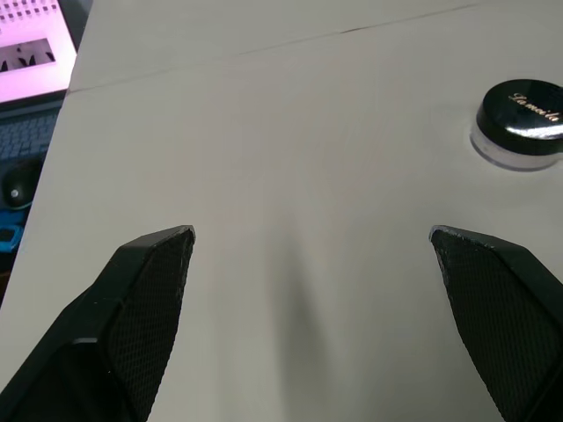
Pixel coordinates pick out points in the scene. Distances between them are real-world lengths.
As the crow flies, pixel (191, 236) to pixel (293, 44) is 0.29 meters.
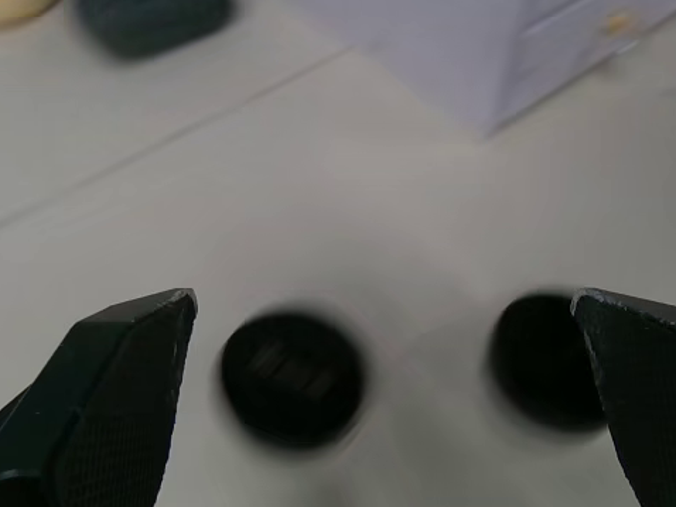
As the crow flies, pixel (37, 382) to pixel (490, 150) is 0.27 meters.
